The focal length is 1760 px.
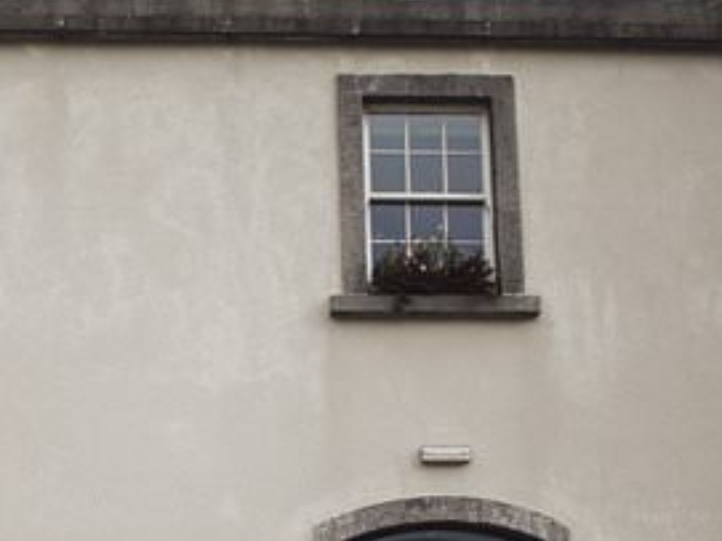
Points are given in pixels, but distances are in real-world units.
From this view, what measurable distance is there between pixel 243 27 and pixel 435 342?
271 cm

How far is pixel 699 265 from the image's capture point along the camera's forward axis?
43.3ft

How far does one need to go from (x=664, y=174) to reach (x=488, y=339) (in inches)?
73.7

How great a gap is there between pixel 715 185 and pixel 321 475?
145 inches

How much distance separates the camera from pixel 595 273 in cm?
1306

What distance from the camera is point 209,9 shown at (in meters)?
13.1

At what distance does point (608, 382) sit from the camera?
505 inches

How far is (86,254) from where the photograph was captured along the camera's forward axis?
41.5 feet

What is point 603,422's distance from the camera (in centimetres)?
1273

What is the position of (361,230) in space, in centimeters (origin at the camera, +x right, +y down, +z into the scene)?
(-1, -29, 1293)

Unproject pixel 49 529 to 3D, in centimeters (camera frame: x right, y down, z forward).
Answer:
(-216, 179, 1203)

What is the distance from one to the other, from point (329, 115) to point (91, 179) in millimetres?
1813

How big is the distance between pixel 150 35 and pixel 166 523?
11.9 feet

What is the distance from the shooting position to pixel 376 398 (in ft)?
41.1

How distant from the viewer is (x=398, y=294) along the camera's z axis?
12701 millimetres

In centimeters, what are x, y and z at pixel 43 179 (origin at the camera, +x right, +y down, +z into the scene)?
(-231, -66, 1276)

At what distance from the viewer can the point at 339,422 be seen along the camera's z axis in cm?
1246

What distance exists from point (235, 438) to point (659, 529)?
121 inches
